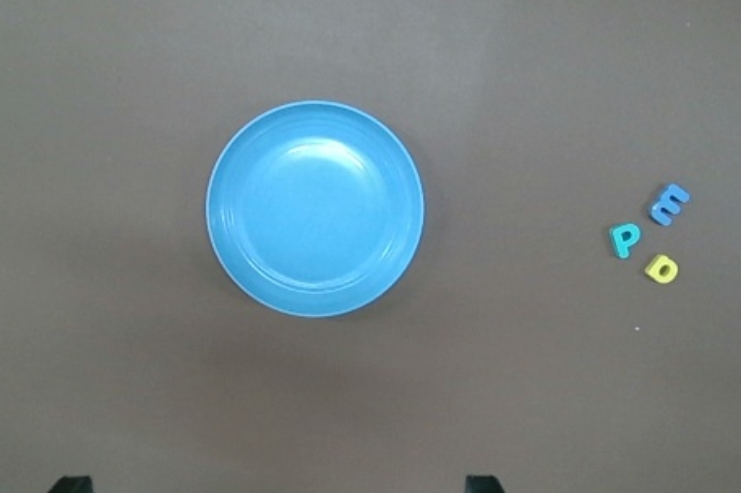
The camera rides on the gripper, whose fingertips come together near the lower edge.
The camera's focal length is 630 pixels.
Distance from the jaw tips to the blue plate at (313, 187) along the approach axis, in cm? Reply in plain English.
The forward offset of the blue plate at (313, 187) from the gripper's fingertips along the gripper's axis is 43cm.
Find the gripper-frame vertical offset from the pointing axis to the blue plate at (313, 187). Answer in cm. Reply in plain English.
The up/down move of the end effector in its own frame that lines it up with the blue plate at (313, 187) is 9cm up.
